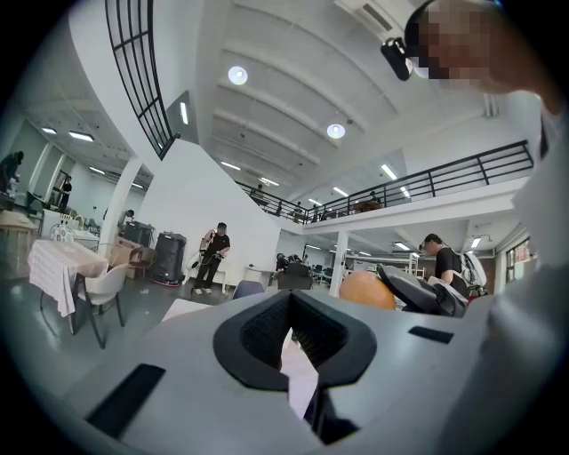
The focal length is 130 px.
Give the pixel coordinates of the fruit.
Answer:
(366, 291)

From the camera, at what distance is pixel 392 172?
4632mm

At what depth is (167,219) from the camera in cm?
237.7

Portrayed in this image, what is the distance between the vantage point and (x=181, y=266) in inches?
88.81

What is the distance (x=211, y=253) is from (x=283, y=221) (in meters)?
3.186

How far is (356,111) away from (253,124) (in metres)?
3.773

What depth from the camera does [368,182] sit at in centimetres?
587.4

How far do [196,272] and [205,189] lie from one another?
6.332ft

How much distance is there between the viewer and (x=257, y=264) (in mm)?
3319

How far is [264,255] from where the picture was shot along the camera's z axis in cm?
345.6

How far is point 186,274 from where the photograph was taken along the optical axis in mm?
2342

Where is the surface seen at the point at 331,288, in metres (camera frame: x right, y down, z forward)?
(1.255, 1.775, 3.500)

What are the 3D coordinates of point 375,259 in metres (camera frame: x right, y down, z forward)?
(2.101, 0.809, 2.794)

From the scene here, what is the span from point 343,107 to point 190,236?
559.2 centimetres

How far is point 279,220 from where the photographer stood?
5.204 m

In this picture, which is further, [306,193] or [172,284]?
[306,193]

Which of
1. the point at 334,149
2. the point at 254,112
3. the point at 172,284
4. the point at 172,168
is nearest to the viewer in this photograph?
the point at 172,284

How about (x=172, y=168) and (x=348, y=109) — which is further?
(x=348, y=109)
